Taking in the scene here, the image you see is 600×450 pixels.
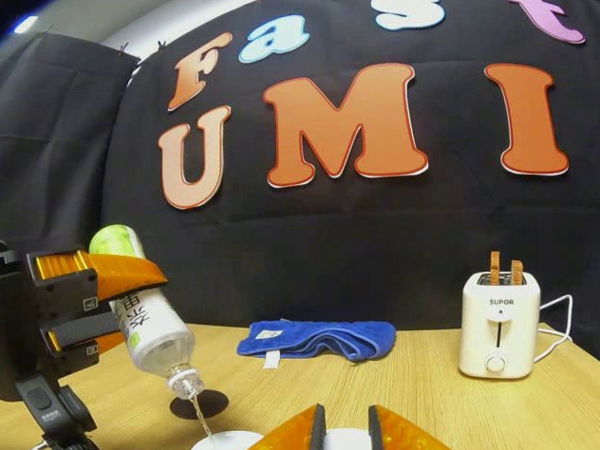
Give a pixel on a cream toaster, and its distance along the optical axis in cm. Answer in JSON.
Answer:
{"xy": [499, 325], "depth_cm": 32.0}

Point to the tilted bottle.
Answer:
(150, 325)

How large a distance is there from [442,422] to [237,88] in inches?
38.12

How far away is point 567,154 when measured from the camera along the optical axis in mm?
405

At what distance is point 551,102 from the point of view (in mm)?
411

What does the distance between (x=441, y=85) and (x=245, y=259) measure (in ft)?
2.137

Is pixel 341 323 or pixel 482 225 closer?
pixel 482 225

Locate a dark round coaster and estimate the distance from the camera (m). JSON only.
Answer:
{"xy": [215, 405], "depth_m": 0.356}

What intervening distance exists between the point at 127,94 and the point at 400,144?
4.176 feet

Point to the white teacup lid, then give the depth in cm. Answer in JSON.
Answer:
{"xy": [348, 449], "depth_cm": 9.0}

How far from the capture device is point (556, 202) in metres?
0.429

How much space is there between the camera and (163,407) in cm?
34.5

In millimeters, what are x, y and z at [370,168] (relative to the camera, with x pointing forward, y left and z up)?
(614, -143, 137)

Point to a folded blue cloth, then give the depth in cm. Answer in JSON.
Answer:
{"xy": [316, 340], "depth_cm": 54.3}

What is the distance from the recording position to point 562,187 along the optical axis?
419 mm

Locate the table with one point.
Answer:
[587, 419]

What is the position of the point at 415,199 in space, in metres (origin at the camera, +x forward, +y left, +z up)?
(0.576, -0.227, 0.063)

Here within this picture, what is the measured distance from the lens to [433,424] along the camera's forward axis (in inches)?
9.93

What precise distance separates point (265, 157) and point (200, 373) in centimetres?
56.2

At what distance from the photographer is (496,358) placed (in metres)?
0.310

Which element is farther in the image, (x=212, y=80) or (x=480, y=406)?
(x=212, y=80)

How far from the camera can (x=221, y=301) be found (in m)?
0.783

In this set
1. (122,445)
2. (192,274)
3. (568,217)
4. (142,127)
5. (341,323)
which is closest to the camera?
(122,445)
